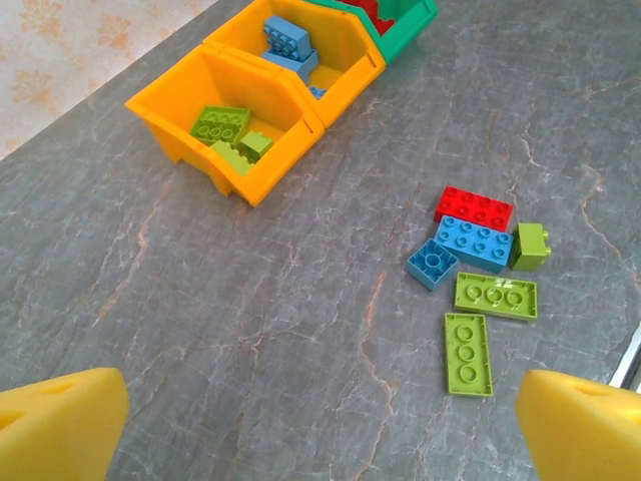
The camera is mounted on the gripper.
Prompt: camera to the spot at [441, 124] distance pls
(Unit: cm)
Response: Its depth is about 44.9 centimetres.

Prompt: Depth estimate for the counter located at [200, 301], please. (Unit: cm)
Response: That's 38.2 centimetres.

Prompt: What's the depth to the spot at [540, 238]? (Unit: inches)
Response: It's roughly 13.0 inches from the lens.

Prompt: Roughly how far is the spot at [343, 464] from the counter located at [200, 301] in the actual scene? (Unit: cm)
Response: About 19.3 centimetres.

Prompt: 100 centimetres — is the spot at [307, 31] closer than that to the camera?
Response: yep

